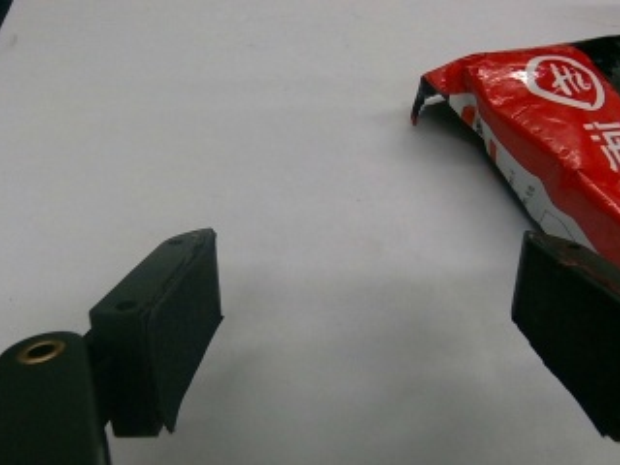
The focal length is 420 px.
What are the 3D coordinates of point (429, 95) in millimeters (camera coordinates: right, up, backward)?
(46, 52, -159)

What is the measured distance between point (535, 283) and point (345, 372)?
0.06 metres

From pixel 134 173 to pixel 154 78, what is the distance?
0.06 m

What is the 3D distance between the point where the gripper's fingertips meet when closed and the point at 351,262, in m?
0.02

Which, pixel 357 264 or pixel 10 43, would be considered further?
pixel 10 43

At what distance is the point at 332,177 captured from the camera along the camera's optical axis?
0.16m

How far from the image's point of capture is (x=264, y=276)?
13.2 cm

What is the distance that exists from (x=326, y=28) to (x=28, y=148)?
0.498 ft

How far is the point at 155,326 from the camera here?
67mm

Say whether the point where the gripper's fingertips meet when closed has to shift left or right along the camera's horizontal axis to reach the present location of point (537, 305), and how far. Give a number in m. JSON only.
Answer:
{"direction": "right", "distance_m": 0.032}

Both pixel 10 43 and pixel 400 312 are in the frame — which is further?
pixel 10 43

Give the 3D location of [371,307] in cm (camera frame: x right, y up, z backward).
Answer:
(1.8, -2.2, -12.6)

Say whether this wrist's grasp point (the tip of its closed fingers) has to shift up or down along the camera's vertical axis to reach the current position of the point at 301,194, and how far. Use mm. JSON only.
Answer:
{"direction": "up", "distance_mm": 21}

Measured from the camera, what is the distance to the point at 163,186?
0.15 meters

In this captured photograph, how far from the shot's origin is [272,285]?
130 millimetres

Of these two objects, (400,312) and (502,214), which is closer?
(400,312)

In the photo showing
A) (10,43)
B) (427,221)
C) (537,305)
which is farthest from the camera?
(10,43)

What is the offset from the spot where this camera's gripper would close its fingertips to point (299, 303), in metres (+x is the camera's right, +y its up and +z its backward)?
(-0.017, -0.014, -0.013)

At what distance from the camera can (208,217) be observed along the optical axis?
0.14 m

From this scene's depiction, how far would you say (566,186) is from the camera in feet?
0.39

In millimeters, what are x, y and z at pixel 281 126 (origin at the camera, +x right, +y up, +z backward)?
(-11, 44, -174)

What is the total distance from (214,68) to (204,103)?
0.085 feet

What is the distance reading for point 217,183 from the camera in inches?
6.09

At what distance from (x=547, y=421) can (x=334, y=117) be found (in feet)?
0.43

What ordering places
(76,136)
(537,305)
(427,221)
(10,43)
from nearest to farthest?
(537,305)
(427,221)
(76,136)
(10,43)

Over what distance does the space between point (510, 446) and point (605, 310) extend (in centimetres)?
5.5

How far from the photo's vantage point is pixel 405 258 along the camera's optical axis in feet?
0.45
